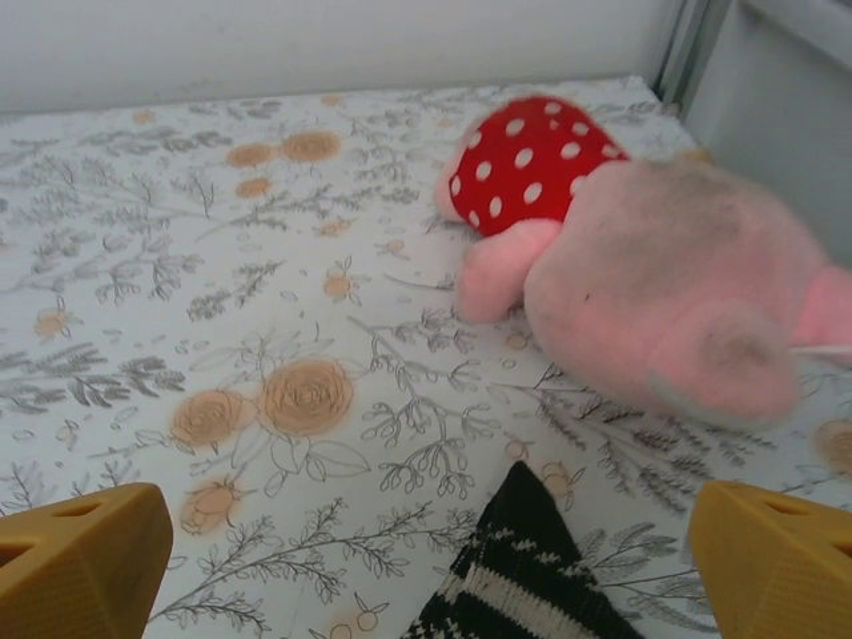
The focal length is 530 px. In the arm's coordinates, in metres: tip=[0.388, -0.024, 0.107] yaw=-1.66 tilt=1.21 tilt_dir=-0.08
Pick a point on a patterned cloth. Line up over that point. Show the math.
Patterned cloth: at (519, 582)
Spot straight below the gripper: (436, 630)
Gap right in the image ~ 0.026 m
Gap up in the image ~ 0.012 m
Image right, in the arm's axes = (cos(yaw), sin(yaw)) = (cos(-1.66), sin(-1.66)) = (-0.089, -0.996)
Image up, in the arm's axes = (-sin(yaw), cos(yaw)) = (0.996, -0.089)
Move = gap right * image right + gap up * image up = 0.026 * (-0.089, -0.996) + 0.012 * (0.996, -0.089) = (0.010, -0.027) m
Goal = tip + move = (0.388, -0.024) + (0.010, -0.027) = (0.398, -0.051) m
Length of the move = sqrt(0.010**2 + (-0.027)**2) = 0.029 m
Lined up already (within 0.02 m)? 0.029 >= 0.02, so no
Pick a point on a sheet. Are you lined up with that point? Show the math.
Sheet: at (232, 329)
Spot straight below the gripper: (436, 630)
Gap right in the image ~ -0.096 m
Gap up in the image ~ 0.127 m
Image right, in the arm's axes = (cos(yaw), sin(yaw)) = (cos(-1.66), sin(-1.66)) = (-0.089, -0.996)
Image up, in the arm's axes = (-sin(yaw), cos(yaw)) = (0.996, -0.089)
Move = gap right * image right + gap up * image up = -0.096 * (-0.089, -0.996) + 0.127 * (0.996, -0.089) = (0.135, 0.084) m
Goal = tip + move = (0.388, -0.024) + (0.135, 0.084) = (0.523, 0.060) m
Length of the move = sqrt(0.135**2 + 0.084**2) = 0.159 m
Lined up (within 0.02 m)? 0.159 >= 0.02, so no
